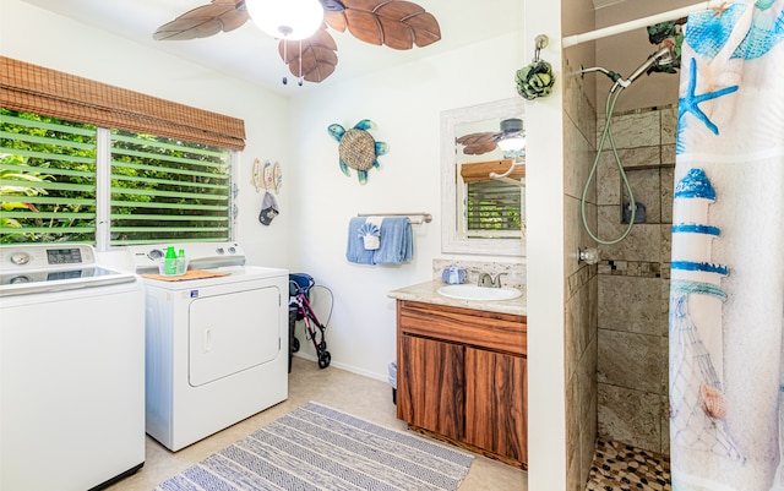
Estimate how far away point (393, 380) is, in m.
2.64
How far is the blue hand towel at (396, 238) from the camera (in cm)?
277.9
